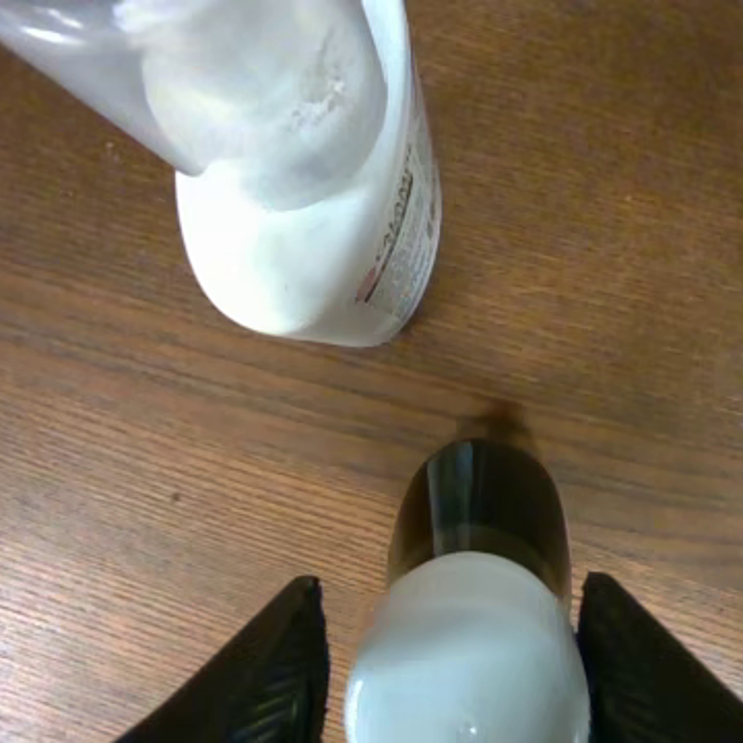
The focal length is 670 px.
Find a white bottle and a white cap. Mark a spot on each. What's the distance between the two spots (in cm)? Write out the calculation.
White bottle: at (261, 89), depth ≈ 6.6 cm
White cap: at (467, 673), depth ≈ 7.5 cm
Offset across the image ≈ 6.5 cm
Depth offset = 7.5 − 6.6 = 0.9 cm
Total distance = √(offset across the image² + depth offset²) = √(6.5² + 0.9²) = 6.6 cm
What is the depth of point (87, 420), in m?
0.20
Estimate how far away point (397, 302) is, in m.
0.15
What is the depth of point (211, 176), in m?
0.08
